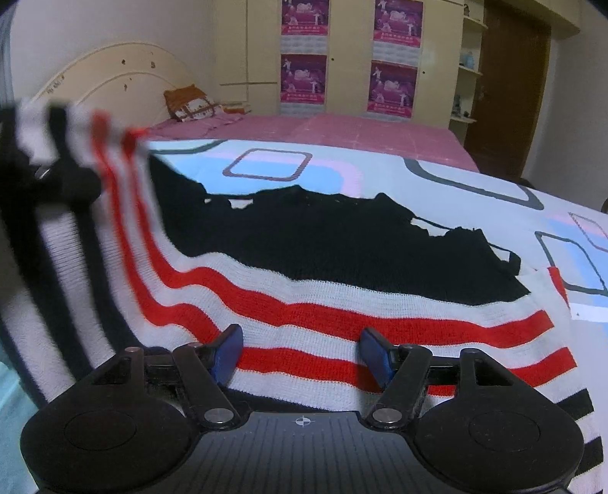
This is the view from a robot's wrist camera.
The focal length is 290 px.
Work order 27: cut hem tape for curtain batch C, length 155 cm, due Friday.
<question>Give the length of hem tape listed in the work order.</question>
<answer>155 cm</answer>
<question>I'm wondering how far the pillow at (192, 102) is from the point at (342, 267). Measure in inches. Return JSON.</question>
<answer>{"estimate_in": 77.3}</answer>
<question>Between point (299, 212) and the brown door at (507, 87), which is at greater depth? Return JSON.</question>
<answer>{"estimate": "brown door at (507, 87)"}</answer>
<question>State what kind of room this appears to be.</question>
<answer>It appears to be a bedroom.</answer>
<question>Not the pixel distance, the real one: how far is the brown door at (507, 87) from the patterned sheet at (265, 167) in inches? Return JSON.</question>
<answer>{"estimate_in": 121.0}</answer>
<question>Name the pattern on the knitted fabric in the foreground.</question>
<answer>Horizontal stripes</answer>
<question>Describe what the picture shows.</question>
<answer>A black gripper is in front of a striped knitted item laid on a patterned surface, with a bed, cupboards and a door behind.</answer>
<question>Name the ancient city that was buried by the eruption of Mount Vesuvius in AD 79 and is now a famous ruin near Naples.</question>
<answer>Pompeii</answer>
